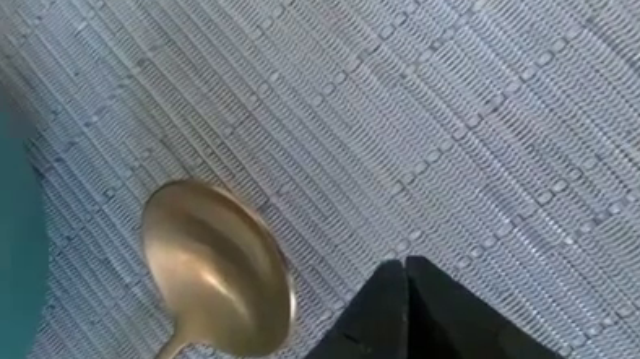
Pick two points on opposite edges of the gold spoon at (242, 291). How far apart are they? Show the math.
True size: about 3.8 cm
Opposite edges: (157, 287), (295, 295)
Size in pixels = sqrt((295 - 157)^2 + (295 - 287)^2) = 138 px
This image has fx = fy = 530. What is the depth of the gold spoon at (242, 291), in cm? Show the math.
Depth = focal length * true size / size in pixels = 530 * 3.8 / 138 = 14.6 cm
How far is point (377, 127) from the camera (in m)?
0.135
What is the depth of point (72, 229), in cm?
16.4
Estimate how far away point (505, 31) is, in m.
0.125
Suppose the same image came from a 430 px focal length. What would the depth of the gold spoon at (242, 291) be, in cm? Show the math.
Depth = focal length * true size / size in pixels = 430 * 3.8 / 138 = 11.8 cm
